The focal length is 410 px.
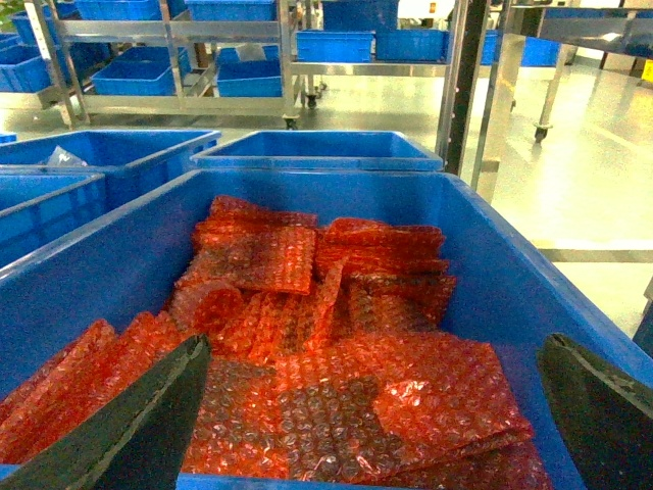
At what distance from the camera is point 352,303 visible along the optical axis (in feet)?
1.34

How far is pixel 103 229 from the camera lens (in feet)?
1.07

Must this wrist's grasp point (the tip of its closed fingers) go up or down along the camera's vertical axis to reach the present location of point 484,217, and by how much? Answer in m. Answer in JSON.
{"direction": "up", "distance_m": 0.055}

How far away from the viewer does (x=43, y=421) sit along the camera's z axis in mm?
224

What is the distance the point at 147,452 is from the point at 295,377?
207mm

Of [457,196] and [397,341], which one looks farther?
[457,196]

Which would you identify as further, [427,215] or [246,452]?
[427,215]

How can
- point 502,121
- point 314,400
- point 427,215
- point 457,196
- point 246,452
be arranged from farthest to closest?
point 502,121
point 427,215
point 457,196
point 314,400
point 246,452

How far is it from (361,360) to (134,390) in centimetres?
21.3

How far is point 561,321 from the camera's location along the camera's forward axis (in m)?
0.22

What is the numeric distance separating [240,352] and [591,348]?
0.23 metres

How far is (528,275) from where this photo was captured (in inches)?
10.38

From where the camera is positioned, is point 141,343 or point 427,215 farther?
point 427,215

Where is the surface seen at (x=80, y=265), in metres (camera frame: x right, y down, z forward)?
(-0.184, 0.009, 0.298)

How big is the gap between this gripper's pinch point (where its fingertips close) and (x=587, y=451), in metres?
0.05

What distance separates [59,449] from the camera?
2.50 inches

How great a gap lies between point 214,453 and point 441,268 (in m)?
0.32

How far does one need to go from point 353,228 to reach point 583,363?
0.38 m

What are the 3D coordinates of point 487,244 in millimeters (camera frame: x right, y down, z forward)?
(132, -8, 350)

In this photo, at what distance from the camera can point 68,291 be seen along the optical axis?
28.7 centimetres

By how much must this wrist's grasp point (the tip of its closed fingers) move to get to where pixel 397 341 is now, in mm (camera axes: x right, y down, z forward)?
(37, 40, 192)

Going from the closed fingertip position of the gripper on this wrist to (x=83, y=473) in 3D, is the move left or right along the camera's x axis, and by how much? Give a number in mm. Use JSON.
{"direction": "left", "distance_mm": 45}

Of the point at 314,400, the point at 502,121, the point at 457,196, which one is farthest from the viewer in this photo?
the point at 502,121

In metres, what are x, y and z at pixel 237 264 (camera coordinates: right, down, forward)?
(-0.100, 0.011, 0.431)

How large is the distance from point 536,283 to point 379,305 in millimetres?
181

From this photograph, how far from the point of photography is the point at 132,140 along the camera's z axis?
0.97m

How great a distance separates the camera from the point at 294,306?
14.99 inches
